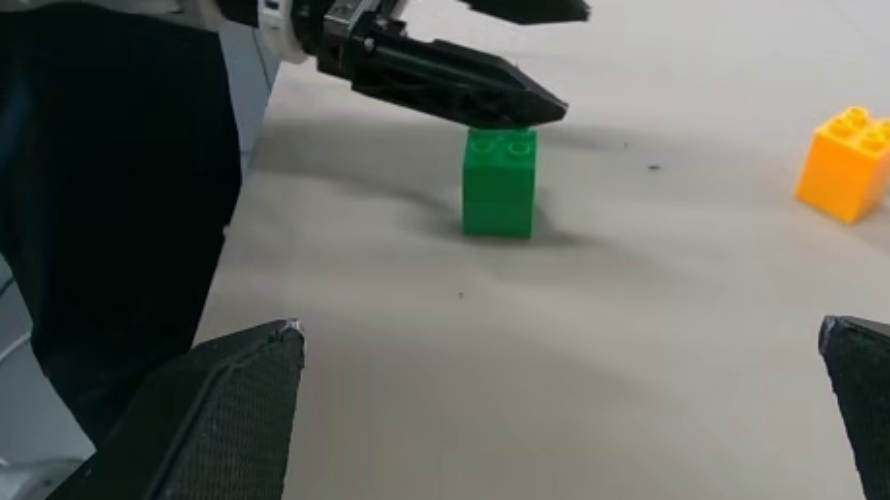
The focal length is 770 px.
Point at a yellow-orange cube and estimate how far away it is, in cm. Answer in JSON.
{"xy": [852, 167], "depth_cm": 33.5}
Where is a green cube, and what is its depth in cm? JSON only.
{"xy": [497, 183], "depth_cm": 31.7}
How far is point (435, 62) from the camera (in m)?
0.28
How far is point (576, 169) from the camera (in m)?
0.37
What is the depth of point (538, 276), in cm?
31.2
